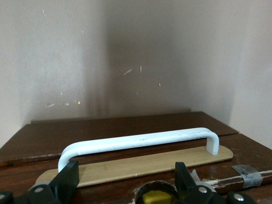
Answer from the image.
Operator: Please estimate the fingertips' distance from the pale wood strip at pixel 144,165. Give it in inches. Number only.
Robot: 0.7
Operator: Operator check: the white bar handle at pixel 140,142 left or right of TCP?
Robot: right
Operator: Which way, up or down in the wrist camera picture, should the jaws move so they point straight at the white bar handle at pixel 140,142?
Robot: up
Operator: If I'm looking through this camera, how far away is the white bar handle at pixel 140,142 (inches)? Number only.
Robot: 6.3
